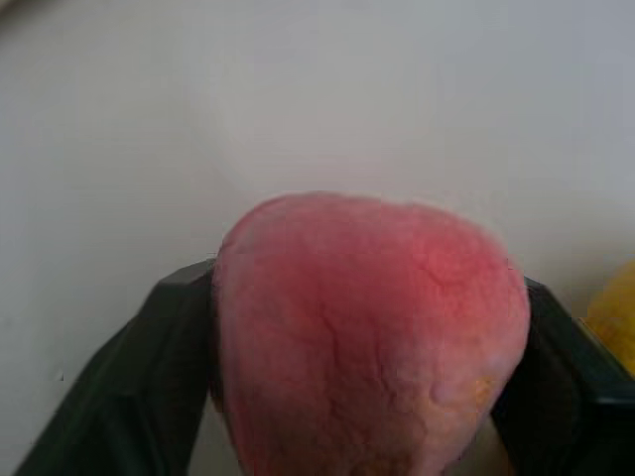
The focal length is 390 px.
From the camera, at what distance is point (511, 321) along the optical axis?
0.064m

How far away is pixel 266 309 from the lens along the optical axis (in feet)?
0.200

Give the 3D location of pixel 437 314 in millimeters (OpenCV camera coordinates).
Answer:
(19, 12, 59)

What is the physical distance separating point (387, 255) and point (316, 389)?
0.023m

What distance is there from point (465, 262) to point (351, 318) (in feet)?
0.072

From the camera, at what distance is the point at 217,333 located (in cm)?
6.9

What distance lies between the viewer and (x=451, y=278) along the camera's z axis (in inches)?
2.45

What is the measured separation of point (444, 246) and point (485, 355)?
0.018 metres

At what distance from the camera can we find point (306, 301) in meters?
0.060

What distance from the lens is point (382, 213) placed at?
6.9 centimetres

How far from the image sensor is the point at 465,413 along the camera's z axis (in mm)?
61

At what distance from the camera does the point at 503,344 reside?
0.063 metres

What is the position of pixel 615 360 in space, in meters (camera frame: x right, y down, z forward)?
(0.048, 0.019, 0.061)

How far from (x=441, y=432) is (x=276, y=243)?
0.039 metres

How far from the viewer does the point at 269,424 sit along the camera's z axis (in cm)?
6.1

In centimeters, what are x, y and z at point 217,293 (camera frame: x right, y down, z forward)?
(-1.7, 1.0, 7.1)
